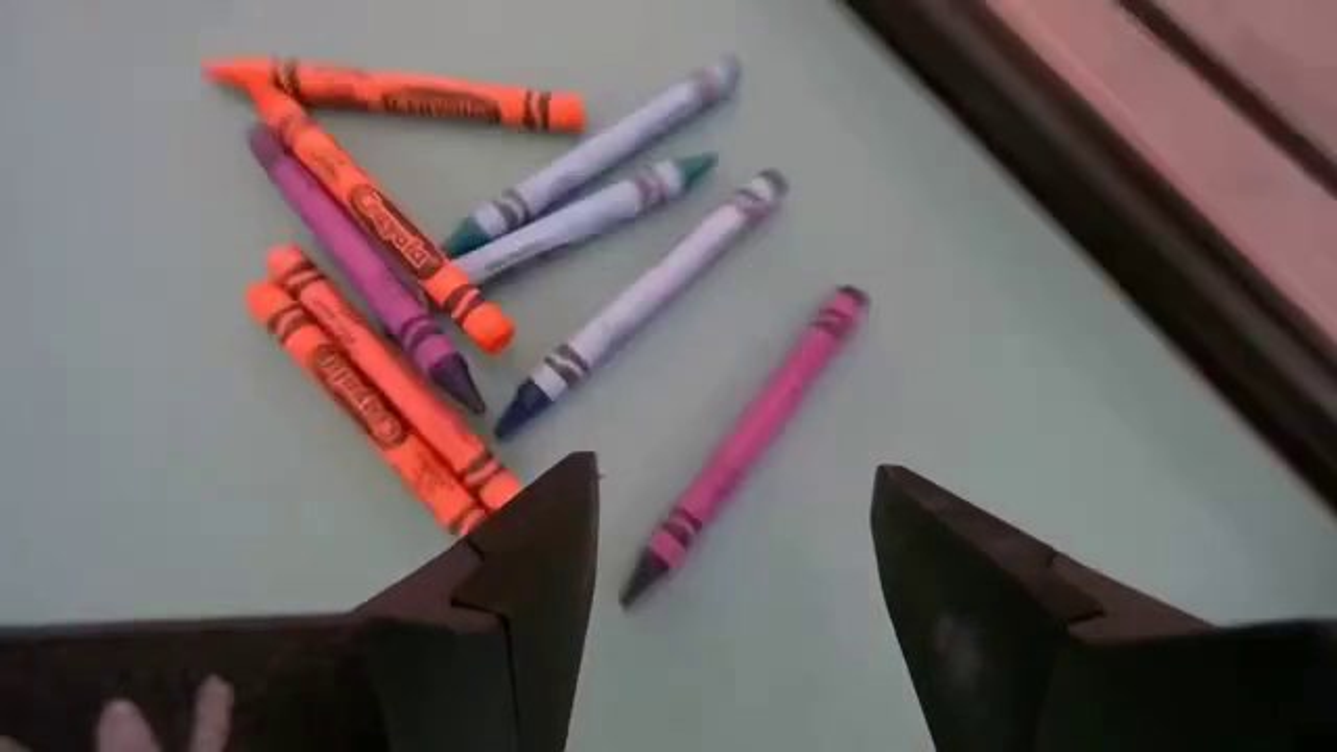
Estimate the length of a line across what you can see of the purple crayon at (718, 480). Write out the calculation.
Actual size ≈ 9.2 cm
Edges: (625, 606), (859, 291)
Size in the image = √((859 - 625)² + (606 - 291)²) = 392 px
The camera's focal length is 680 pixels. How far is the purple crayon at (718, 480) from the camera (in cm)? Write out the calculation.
Distance = focal length × actual size / size in the image = 680 × 9.2 / 392 = 16.0 cm
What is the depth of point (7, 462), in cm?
14.3
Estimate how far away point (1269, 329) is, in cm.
16.2
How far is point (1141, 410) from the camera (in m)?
0.169
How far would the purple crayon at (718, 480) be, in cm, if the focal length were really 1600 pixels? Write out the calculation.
Distance = focal length × actual size / size in the image = 1600 × 9.2 / 392 = 37.6 cm
